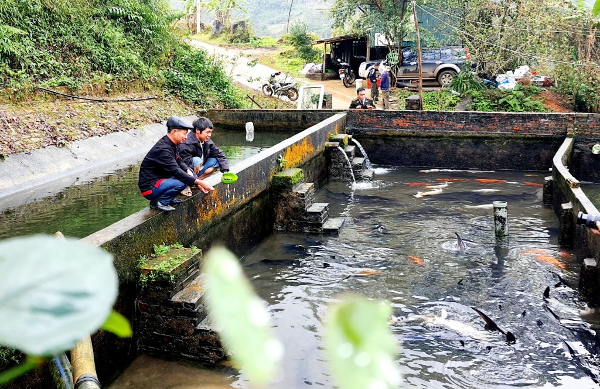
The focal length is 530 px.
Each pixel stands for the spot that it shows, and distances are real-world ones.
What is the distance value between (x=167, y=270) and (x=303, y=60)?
24451mm

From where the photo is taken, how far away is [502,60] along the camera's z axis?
18.5 meters

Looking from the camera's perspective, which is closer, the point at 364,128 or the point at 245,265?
the point at 245,265

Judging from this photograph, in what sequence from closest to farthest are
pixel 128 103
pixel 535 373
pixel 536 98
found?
pixel 535 373
pixel 128 103
pixel 536 98

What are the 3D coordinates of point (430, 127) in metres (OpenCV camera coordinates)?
(3.21, -1.65, 13.05)

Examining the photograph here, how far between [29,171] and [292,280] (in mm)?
6079

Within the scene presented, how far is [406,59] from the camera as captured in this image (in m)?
22.1

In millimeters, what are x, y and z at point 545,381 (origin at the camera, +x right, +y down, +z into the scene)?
(2022, 1535, 4359)

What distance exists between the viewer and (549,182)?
9664mm

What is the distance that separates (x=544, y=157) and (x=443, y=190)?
132 inches

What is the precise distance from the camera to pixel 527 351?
4805 mm

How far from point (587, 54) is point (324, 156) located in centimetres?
1113

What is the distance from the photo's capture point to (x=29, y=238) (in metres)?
0.37

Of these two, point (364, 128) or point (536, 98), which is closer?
point (364, 128)

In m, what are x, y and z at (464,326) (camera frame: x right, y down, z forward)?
(1.64, 1.30, 5.26)

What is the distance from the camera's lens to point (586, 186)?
11.9 meters

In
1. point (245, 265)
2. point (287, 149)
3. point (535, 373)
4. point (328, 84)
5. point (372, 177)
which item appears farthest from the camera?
point (328, 84)

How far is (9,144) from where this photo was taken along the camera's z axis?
9.98 meters

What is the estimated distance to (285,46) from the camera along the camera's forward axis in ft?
105

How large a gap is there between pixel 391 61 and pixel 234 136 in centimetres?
862

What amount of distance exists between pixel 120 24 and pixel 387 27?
1030cm

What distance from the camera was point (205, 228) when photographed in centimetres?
630

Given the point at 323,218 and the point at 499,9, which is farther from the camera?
the point at 499,9
